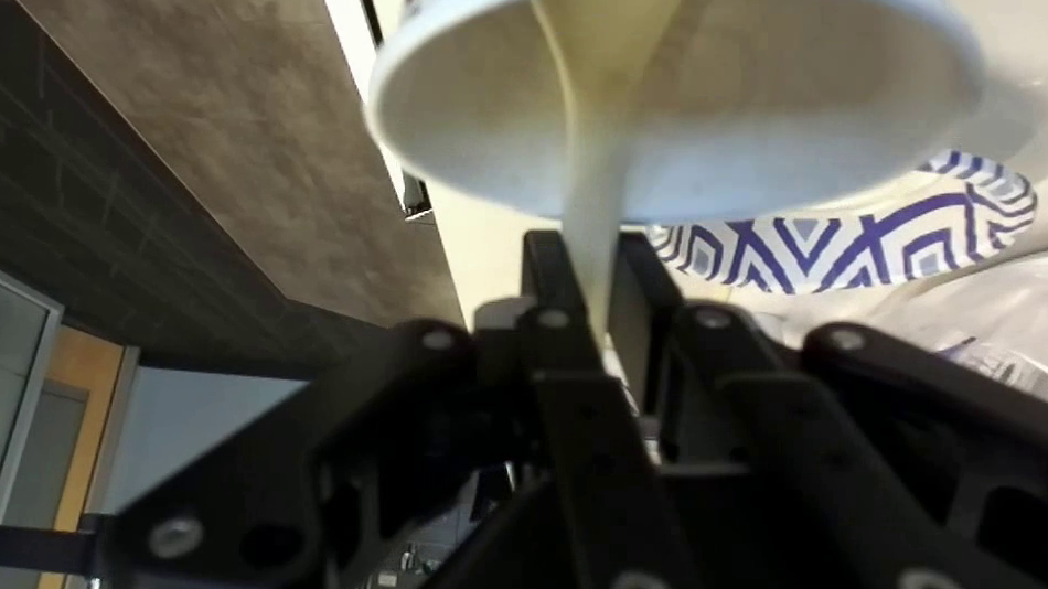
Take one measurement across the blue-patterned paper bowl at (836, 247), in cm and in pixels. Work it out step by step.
Physical size ≈ 14.8 cm
Opposite edges: (698, 275), (1032, 189)
Size in the image = sqrt((1032 - 698)^2 + (275 - 189)^2) = 345 px
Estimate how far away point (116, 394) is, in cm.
544.1
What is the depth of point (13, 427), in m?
4.587
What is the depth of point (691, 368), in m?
0.118
